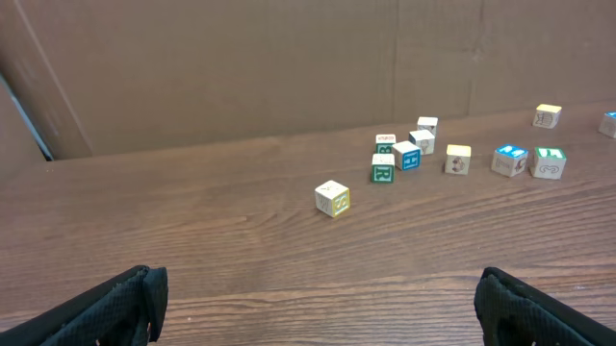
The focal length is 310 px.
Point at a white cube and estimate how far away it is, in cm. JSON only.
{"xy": [332, 193], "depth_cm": 37.8}
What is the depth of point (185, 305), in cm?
29.5
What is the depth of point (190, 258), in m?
0.350
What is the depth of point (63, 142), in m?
0.686
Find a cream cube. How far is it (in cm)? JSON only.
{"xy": [458, 152], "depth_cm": 43.1}
